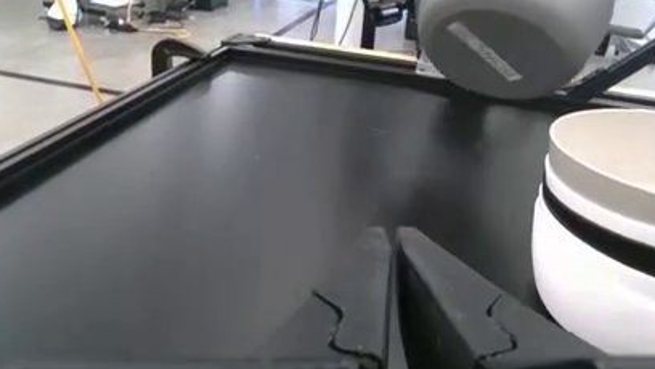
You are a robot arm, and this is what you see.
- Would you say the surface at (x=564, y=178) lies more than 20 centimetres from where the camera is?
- Yes
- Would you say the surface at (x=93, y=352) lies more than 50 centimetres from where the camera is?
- No
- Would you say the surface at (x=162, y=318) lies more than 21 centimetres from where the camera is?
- Yes
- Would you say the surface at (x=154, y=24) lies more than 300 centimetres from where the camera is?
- Yes
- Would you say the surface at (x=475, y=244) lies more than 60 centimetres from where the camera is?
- No
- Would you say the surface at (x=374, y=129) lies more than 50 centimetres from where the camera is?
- Yes
